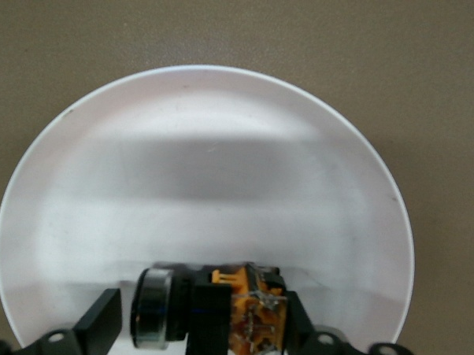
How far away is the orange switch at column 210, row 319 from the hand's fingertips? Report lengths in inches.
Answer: ~1.4 in
